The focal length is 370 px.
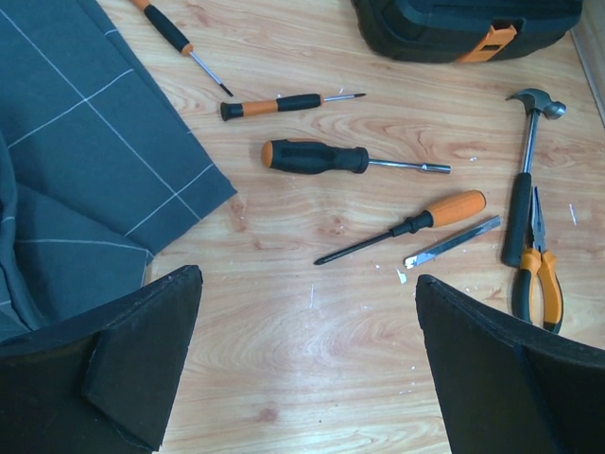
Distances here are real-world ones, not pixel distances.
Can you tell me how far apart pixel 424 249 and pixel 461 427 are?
0.28 meters

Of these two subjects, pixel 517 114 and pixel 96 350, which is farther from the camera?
pixel 517 114

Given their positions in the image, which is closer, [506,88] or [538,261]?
[538,261]

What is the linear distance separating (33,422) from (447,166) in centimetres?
38.4

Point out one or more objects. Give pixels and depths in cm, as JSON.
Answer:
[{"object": "dark grey folded cloth", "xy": [77, 161], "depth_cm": 27.2}, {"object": "orange-handled screwdriver", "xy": [417, 223], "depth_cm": 35.2}, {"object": "thin metal blade", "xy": [454, 240], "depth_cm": 37.5}, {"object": "pliers", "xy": [539, 274], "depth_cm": 40.5}, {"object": "hammer", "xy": [523, 179], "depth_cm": 40.8}]

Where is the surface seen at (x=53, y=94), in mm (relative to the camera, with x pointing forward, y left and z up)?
(272, 190, 102)

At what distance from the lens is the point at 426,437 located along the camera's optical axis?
1.137 ft

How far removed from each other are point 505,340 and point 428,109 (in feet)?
1.18

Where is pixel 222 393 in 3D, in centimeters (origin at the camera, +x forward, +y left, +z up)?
(29.4, 6.9, -13.1)

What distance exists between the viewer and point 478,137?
410mm

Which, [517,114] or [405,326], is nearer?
[405,326]

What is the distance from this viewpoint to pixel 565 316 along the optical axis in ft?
1.38

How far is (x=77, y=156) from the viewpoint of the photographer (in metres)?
0.27

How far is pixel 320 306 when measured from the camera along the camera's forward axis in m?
0.33

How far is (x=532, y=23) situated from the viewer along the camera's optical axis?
14.37 inches

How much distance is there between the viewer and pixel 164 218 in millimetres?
288

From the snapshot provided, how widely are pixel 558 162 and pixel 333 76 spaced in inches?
11.87

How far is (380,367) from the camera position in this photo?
34.0 cm
